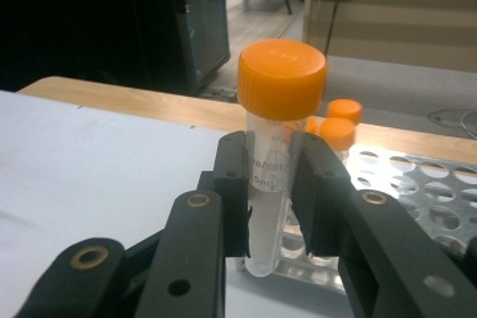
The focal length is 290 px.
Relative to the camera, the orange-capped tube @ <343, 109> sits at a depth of 18.2 cm.
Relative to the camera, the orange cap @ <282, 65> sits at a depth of 6.5 cm.
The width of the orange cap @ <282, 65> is 2.0 cm.
